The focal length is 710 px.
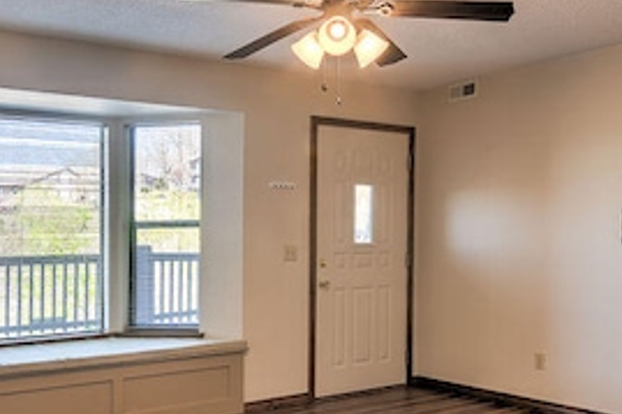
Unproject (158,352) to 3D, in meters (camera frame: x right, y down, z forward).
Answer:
(-1.00, 0.96, 4.52)

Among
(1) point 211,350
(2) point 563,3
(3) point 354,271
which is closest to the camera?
(2) point 563,3

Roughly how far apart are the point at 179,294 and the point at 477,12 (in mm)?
3221

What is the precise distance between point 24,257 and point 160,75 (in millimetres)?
1539

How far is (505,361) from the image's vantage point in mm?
5277

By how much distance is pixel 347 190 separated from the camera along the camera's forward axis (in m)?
5.63

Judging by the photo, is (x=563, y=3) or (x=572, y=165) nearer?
(x=563, y=3)

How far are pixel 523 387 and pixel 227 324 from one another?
2.21m

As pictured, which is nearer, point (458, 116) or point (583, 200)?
point (583, 200)

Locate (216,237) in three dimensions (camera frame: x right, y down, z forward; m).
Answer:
(-0.69, 0.23, 5.11)

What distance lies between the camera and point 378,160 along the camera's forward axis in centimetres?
581

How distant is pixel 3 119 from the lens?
472 centimetres

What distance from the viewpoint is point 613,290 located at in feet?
15.3

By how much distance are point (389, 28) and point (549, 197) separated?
5.82ft

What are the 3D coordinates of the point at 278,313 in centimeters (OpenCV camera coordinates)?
(-24, 80, 517)

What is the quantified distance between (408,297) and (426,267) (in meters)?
0.30

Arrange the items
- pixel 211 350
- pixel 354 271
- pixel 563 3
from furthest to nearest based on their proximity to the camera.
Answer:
pixel 354 271, pixel 211 350, pixel 563 3

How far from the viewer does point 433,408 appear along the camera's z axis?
5.09m

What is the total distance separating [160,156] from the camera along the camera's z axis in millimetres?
5184

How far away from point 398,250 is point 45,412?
3085 mm

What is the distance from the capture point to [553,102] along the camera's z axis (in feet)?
16.6

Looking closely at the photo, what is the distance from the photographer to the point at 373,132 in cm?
579
